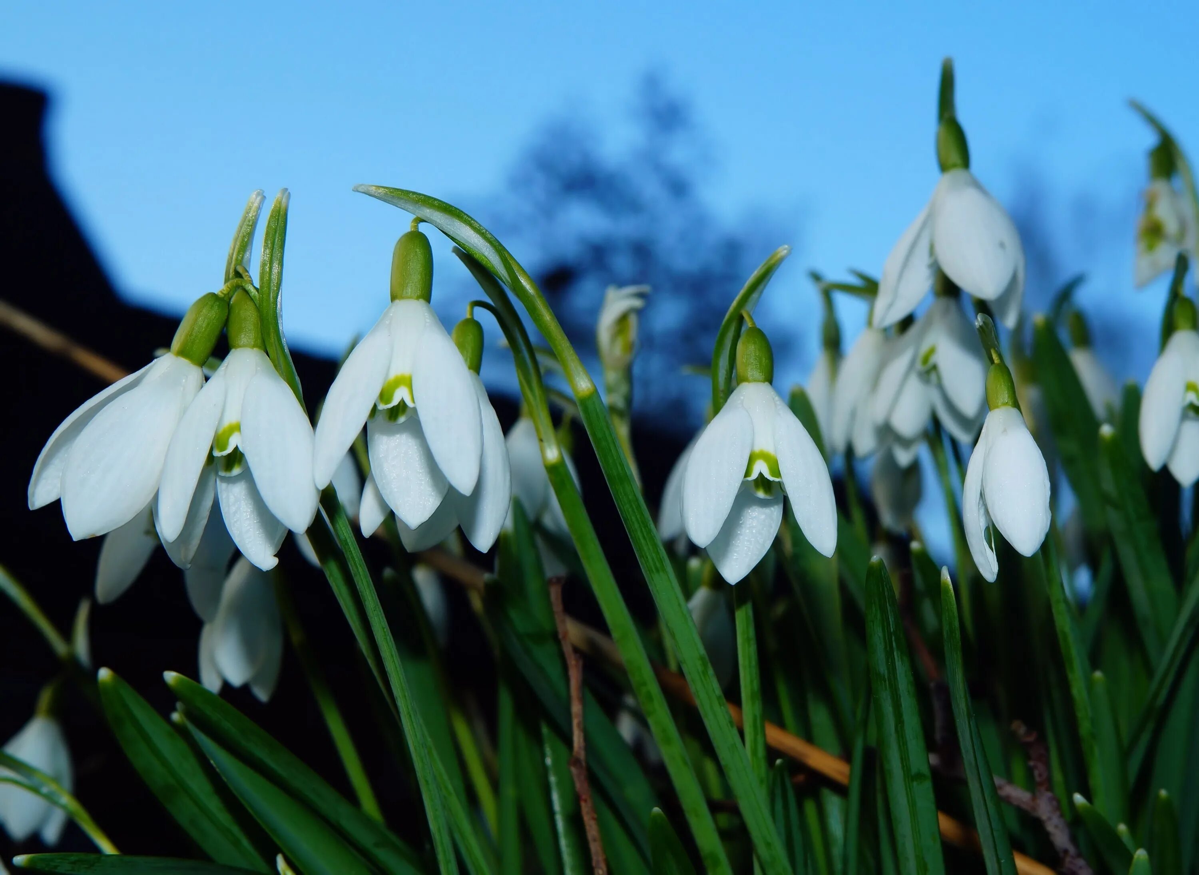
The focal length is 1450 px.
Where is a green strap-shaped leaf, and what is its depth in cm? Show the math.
Pixel: (290, 774)
Edges: (166, 676), (420, 870)
Size in pixels = √((420 − 166)² + (870 − 676)²) = 320 px
Real size ≈ 3.9 cm
Depth = focal length × real size / size in pixels = 1450 × 3.9 / 320 = 17.7 cm
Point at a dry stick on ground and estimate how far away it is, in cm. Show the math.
Pixel: (1049, 803)
Edges: (1018, 721), (1076, 874)
Size in pixels = √((1076 − 1018)² + (874 − 721)²) = 164 px
Real size ≈ 2.2 cm
Depth = focal length × real size / size in pixels = 1450 × 2.2 / 164 = 19.5 cm
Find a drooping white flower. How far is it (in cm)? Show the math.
Pixel: (242, 450)
Edges: (242, 553), (245, 294)
Size in pixels = √((245 − 242)² + (553 − 294)²) = 259 px
Real size ≈ 2.7 cm
Depth = focal length × real size / size in pixels = 1450 × 2.7 / 259 = 15.1 cm
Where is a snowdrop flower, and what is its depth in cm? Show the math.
Pixel: (407, 400)
Edges: (409, 528), (414, 221)
Size in pixels = √((414 − 409)² + (528 − 221)²) = 307 px
Real size ≈ 3.3 cm
Depth = focal length × real size / size in pixels = 1450 × 3.3 / 307 = 15.6 cm
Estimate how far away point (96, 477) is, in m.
0.151
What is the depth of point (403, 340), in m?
0.157
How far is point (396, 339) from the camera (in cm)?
15.7
